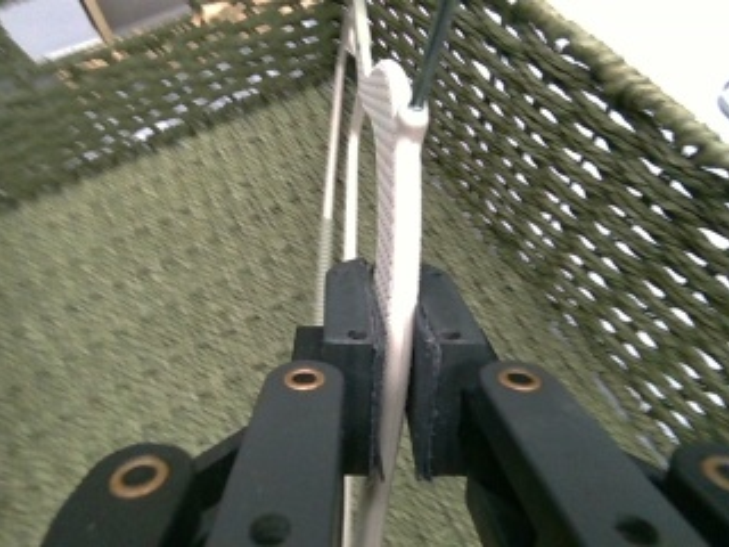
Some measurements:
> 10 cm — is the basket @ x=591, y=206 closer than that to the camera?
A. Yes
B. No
B
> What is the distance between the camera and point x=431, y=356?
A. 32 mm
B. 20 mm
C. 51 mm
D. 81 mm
D
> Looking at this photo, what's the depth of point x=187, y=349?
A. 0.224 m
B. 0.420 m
A
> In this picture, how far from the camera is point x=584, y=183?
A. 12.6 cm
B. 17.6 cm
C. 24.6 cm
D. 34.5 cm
B
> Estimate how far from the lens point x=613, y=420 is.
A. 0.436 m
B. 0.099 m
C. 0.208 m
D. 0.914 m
C
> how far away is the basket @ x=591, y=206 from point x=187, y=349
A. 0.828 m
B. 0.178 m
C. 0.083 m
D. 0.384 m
B
